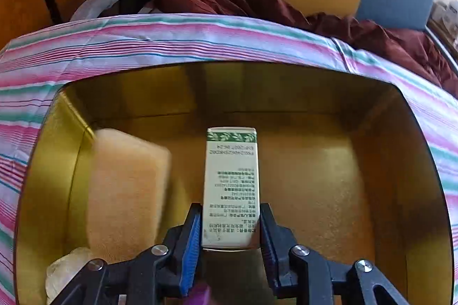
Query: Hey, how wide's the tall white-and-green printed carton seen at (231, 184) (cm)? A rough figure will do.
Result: I'd say 3 cm.
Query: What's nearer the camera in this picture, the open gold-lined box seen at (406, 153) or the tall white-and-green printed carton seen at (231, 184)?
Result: The tall white-and-green printed carton sits closer.
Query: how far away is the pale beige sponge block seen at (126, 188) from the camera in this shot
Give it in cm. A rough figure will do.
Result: 11 cm.
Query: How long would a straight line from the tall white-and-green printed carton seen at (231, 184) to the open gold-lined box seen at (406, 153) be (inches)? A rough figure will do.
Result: It comes to 6 in.
